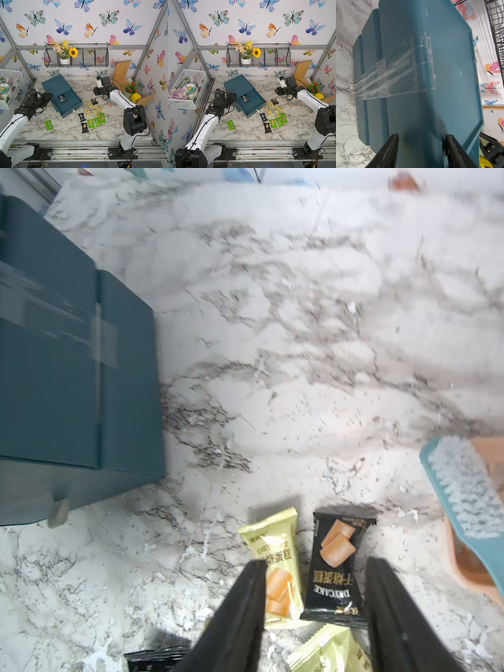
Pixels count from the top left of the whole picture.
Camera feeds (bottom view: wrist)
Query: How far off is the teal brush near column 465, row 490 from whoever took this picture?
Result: 16.5 cm.
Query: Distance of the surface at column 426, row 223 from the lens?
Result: 26.3 cm.
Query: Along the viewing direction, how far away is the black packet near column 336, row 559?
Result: 20.5 cm.
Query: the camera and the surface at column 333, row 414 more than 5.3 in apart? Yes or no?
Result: Yes.
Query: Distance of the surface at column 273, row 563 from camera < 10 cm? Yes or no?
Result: No.
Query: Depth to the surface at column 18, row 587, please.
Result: 37.2 cm.
